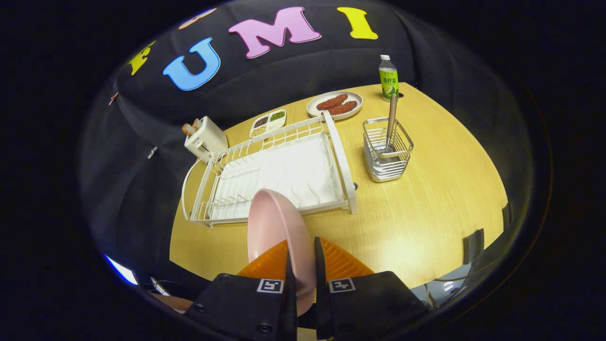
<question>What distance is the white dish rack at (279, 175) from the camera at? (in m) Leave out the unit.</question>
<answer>0.423</answer>
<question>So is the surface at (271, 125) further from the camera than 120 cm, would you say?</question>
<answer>No</answer>
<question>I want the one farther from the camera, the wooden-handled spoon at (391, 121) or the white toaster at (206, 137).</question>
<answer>white toaster</answer>
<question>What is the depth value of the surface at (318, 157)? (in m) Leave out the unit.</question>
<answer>0.406</answer>
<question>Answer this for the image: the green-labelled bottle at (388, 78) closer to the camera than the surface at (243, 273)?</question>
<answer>No</answer>
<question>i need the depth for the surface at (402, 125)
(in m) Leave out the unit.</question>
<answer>0.373</answer>
